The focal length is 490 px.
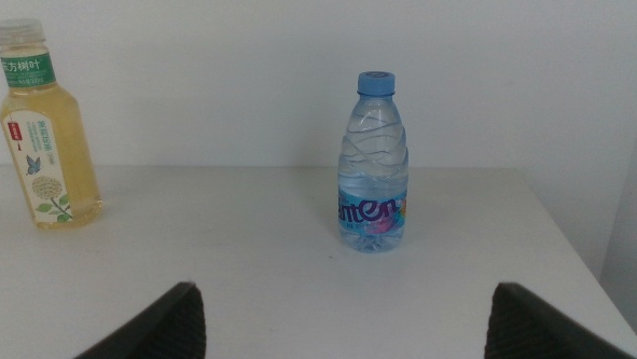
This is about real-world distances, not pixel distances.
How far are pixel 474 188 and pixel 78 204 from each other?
17.56 inches

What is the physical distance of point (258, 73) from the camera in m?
0.602

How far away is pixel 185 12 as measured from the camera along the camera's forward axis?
0.574 metres

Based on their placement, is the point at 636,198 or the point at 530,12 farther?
the point at 636,198

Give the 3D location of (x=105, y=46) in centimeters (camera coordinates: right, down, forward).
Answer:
(-25.8, -16.0, 59.7)

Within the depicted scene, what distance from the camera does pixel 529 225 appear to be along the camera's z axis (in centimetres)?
50.3

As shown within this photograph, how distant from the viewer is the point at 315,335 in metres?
0.360

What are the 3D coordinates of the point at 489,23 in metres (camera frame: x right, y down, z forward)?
(0.196, -0.179, 0.562)

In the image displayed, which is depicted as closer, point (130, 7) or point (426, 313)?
point (426, 313)

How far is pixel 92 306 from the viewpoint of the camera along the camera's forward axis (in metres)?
0.395

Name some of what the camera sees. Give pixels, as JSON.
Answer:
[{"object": "water bottle", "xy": [373, 179]}]

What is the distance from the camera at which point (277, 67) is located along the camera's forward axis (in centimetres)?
59.7

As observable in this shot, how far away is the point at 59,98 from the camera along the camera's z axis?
18.69 inches

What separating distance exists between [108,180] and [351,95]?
0.328 m

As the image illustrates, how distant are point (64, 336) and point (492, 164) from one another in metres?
0.516

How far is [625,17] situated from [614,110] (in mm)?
109

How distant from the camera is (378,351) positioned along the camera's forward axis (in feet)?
1.129
